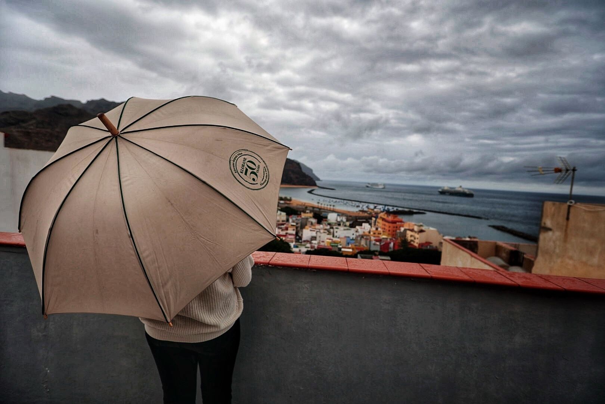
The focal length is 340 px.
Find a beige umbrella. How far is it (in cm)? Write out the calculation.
Position in the image: (149, 205)
Opposite edges: (33, 269), (276, 140)
Size in the image = sqrt((276 - 33)^2 + (269 - 140)^2) = 275 px
Actual size: about 95.0 cm
Depth = focal length * actual size / size in the image = 340 * 95.0 / 275 = 117.5 cm
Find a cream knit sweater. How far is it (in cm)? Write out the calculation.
Position in the image: (207, 309)
Opposite edges: (161, 339), (251, 275)
Size in the image = sqrt((251 - 161)^2 + (339 - 275)^2) = 110 px
Actual size: about 41.4 cm
Depth = focal length * actual size / size in the image = 340 * 41.4 / 110 = 128.0 cm
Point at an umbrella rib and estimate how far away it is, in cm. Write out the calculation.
Position in the image: (133, 238)
Opposite edges: (117, 136), (166, 321)
Size in the image = sqrt((166 - 117)^2 + (321 - 136)^2) = 191 px
Actual size: about 64.6 cm
Depth = focal length * actual size / size in the image = 340 * 64.6 / 191 = 115.0 cm
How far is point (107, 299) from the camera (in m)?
1.162
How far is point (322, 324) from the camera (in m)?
1.457
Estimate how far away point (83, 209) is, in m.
1.162
